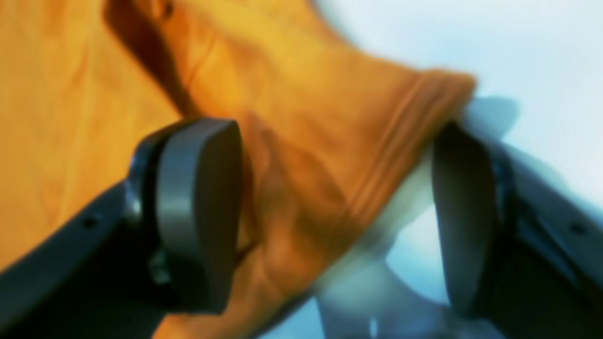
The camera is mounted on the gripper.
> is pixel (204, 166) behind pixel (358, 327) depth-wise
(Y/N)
N
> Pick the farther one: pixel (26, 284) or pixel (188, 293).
pixel (188, 293)
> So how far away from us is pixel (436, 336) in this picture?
~11.6 cm
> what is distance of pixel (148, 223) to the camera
~8.5 cm
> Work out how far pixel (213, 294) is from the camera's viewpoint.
~9.1 cm
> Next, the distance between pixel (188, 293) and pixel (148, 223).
~1.7 cm
